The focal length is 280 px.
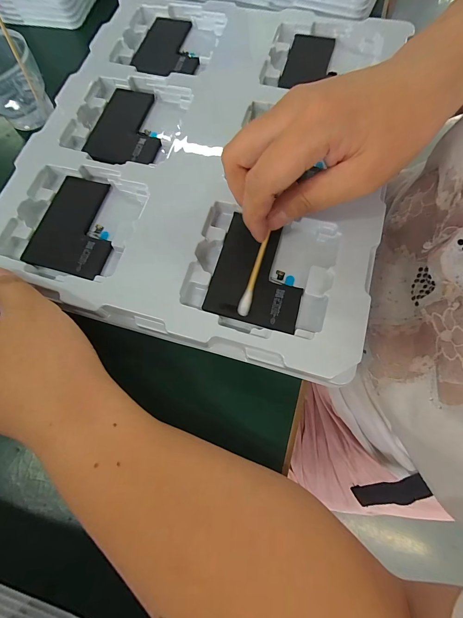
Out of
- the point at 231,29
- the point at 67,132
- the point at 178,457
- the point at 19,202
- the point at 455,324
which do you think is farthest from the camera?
the point at 231,29

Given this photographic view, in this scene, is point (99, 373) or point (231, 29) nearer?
point (99, 373)

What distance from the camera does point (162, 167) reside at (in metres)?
0.216

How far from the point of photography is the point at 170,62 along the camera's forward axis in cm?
27.1

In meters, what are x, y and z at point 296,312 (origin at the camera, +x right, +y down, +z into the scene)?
(0.042, 0.002, 0.184)

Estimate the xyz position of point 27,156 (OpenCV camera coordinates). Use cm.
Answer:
(-16.2, -12.1, 22.5)

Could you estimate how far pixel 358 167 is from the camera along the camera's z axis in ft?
0.489

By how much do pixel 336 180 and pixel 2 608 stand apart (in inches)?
11.20

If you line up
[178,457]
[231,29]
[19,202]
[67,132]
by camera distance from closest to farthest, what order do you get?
[178,457], [19,202], [67,132], [231,29]

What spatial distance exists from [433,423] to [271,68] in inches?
11.73

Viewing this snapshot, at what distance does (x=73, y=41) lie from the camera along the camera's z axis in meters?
0.323

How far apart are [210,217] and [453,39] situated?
6.50 inches

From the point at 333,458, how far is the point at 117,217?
1.076 ft

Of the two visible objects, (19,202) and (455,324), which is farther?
(19,202)

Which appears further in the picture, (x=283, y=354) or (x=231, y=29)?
(x=231, y=29)

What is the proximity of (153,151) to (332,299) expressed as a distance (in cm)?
18.5

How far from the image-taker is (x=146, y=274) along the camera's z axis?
0.188 metres

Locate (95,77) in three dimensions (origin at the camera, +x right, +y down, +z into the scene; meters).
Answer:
(-0.120, -0.204, 0.250)

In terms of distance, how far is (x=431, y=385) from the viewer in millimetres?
179

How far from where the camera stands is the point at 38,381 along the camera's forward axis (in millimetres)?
128

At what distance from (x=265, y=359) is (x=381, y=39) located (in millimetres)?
298

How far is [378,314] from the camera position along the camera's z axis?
223 millimetres

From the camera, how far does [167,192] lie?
0.683 ft
